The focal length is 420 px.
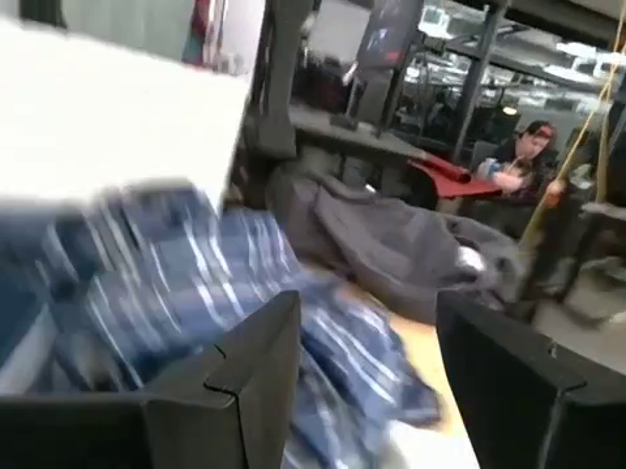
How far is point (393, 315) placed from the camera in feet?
1.703

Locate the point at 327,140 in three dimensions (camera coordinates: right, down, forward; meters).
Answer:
(0.044, -0.269, 1.200)

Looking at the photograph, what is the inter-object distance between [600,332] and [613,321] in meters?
0.429

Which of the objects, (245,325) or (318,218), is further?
(318,218)

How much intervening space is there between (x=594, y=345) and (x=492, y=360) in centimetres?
342.6

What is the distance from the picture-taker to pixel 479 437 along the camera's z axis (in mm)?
81

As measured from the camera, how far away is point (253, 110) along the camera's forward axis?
684 millimetres

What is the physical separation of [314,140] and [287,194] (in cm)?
59.1

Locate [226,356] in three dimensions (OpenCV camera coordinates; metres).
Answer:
(-0.014, 0.019, 0.068)

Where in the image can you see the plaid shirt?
[171, 287]

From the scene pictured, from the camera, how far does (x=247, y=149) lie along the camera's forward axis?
68.8 centimetres

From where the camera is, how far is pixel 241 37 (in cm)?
275.3

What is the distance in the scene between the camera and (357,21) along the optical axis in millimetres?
3288

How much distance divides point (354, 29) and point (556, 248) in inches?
87.24

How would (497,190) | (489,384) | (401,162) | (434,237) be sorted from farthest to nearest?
1. (497,190)
2. (401,162)
3. (434,237)
4. (489,384)

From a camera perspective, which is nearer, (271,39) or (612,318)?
(271,39)

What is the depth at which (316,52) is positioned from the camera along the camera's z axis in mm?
3388

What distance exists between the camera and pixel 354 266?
563 millimetres
